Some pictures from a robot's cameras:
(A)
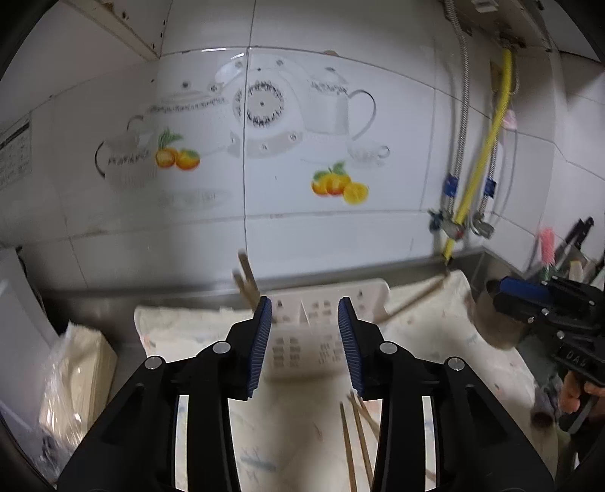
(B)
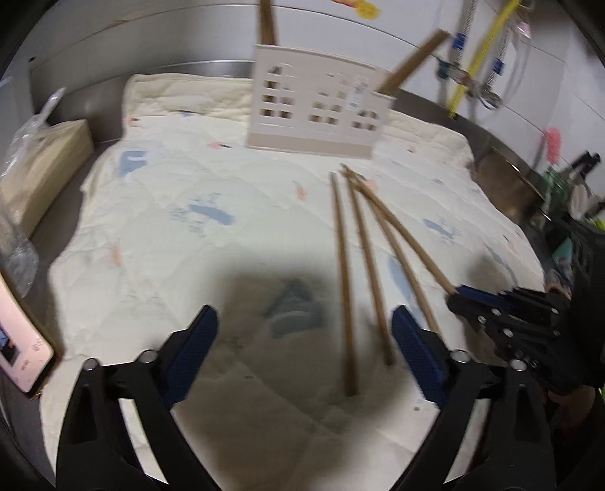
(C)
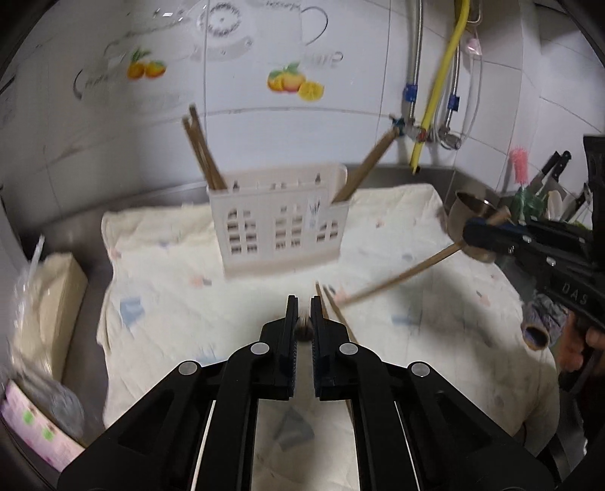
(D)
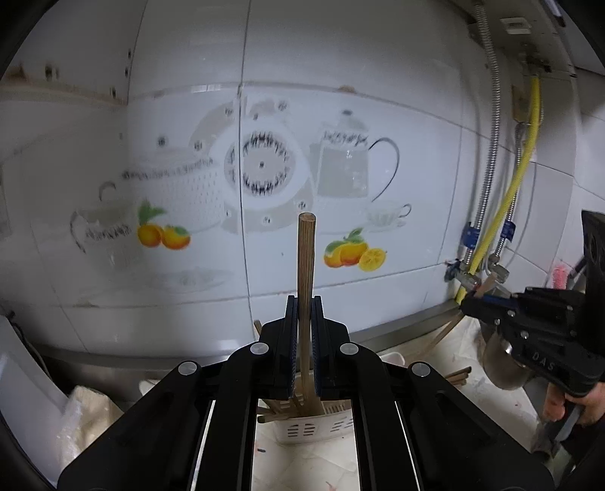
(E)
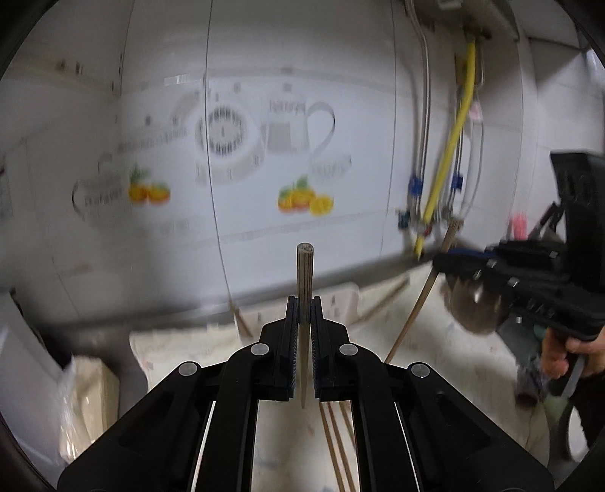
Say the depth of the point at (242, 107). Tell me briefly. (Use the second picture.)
Roughly 0.29 m from the viewpoint.
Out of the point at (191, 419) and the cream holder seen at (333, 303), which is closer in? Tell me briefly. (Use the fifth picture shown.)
The point at (191, 419) is closest.
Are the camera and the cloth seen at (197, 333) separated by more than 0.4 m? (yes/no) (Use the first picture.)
No
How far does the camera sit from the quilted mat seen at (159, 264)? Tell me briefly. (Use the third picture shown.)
I'd estimate 0.31 m.
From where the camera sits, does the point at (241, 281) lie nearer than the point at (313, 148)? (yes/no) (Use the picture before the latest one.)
No
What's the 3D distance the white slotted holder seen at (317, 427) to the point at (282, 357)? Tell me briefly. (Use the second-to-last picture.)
~0.24 m
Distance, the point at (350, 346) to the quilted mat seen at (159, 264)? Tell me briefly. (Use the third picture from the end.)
About 0.33 m.
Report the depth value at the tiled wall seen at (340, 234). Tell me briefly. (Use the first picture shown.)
Looks like 0.37 m.
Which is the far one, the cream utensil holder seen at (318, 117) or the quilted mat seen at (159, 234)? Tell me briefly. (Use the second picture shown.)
The cream utensil holder is further away.
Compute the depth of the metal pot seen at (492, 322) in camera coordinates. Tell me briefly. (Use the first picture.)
I'd estimate 0.34 m.
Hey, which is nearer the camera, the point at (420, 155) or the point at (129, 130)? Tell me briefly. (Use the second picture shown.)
It's the point at (129, 130).
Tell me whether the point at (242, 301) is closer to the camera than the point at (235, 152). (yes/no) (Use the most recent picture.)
No
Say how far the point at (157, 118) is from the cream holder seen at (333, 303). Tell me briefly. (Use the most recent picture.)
Roughly 0.37 m in a straight line.
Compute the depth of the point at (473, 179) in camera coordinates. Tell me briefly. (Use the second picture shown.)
Estimated at 0.39 m.
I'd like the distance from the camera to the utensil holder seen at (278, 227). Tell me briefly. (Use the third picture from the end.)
The depth is 0.29 m.
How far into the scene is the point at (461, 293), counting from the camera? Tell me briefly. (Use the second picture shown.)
The point at (461, 293) sits about 0.16 m away.
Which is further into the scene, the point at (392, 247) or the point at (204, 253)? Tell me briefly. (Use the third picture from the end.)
The point at (392, 247) is deeper.
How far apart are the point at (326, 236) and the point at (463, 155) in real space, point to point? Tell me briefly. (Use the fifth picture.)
Estimated: 0.44 m.
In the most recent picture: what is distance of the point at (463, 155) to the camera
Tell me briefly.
Looks like 0.47 m.
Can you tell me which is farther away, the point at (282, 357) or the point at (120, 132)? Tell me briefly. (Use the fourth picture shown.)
The point at (120, 132) is more distant.
